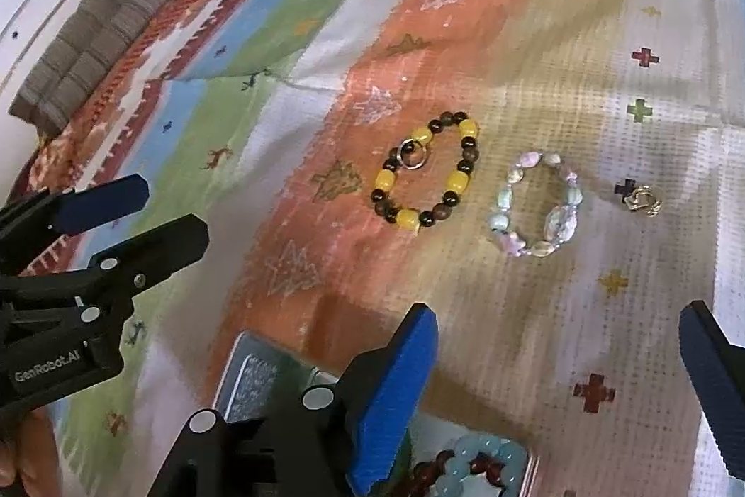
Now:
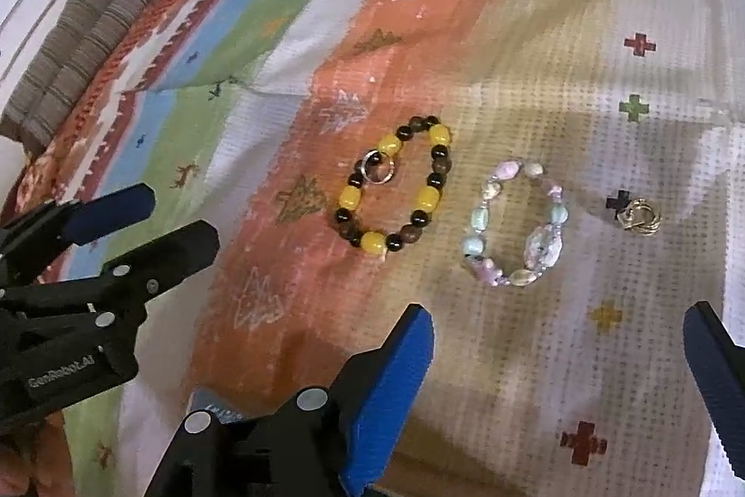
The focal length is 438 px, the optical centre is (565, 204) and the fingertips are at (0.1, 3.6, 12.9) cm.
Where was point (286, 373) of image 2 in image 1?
[318, 335]
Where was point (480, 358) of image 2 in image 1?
[503, 318]
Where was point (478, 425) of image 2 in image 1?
[500, 378]
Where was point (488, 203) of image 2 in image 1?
[512, 186]
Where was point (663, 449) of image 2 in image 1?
[664, 396]
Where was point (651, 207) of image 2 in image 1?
[653, 193]
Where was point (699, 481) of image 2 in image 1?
[697, 424]
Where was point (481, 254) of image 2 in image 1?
[506, 228]
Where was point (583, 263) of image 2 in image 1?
[595, 238]
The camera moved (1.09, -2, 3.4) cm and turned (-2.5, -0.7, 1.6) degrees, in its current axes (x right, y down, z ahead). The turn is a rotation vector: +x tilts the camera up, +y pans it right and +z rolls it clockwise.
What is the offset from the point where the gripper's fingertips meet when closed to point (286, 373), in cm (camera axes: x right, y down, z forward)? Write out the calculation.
In image 1: (318, 335)
Lens distortion: too large to triangulate
Depth by eye ~ 18.4 cm
Right of the camera ~ -14.7 cm
Down from the camera ~ 8.9 cm
Offset = (right, down, depth) - fingertips = (-14.7, 8.9, 18.4) - (0.1, 3.6, 12.9) = (-14.8, 5.3, 5.5) cm
Would the fingertips close on that exact spot? no
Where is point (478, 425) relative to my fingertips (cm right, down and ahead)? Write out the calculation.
In image 1: (500, 378)
Lens distortion: too large to triangulate
Depth by eye ~ 17.4 cm
Right of the camera ~ -3.8 cm
Down from the camera ~ 9.8 cm
Offset = (right, down, depth) - fingertips = (-3.8, 9.8, 17.4) - (0.1, 3.6, 12.9) = (-3.9, 6.2, 4.5) cm
Would the fingertips close on that exact spot? no
